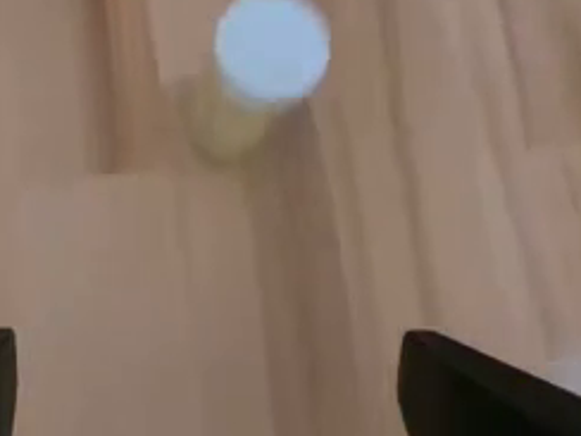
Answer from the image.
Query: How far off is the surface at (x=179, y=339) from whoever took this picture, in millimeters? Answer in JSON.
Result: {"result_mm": 219}
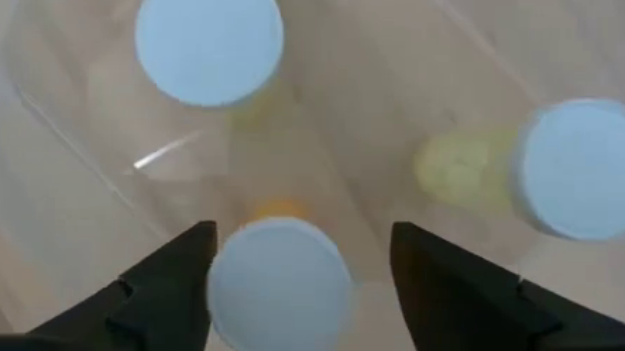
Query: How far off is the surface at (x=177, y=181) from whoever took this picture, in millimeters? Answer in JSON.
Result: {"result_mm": 146}
